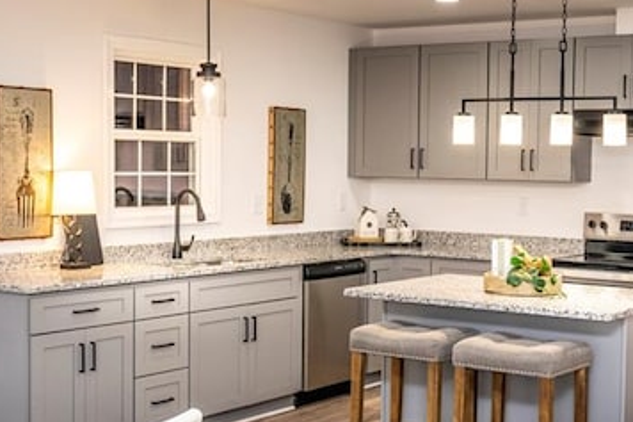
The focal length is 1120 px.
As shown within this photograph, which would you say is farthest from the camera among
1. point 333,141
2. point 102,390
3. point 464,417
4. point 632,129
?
point 333,141

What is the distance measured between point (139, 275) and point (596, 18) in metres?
3.27

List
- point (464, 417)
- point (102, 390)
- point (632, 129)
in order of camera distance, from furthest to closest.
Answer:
point (632, 129), point (102, 390), point (464, 417)

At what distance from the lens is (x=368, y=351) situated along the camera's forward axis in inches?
182

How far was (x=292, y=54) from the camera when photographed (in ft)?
23.4

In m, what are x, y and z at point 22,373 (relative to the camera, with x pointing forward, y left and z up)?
(4.92, 1.26, -0.70)

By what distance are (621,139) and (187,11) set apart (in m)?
2.73

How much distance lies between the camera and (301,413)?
6.31 m

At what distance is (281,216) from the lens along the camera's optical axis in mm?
7048

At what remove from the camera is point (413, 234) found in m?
7.62

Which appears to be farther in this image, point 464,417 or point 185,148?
point 185,148

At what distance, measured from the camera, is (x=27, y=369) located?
4.91 meters

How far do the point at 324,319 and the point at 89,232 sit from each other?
5.02 ft

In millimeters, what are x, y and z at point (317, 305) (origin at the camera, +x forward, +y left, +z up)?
(6503, -6, -547)

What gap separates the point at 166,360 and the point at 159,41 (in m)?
1.80

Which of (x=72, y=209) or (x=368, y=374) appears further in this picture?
(x=368, y=374)

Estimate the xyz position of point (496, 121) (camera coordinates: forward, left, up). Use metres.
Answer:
(7.03, -1.14, 0.56)

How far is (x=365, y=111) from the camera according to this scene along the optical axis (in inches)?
297

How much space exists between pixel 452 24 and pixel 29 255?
3.23m

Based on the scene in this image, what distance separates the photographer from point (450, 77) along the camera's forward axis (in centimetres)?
720

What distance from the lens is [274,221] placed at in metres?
7.00

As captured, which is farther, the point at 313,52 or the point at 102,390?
the point at 313,52

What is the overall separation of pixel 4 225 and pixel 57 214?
247 millimetres
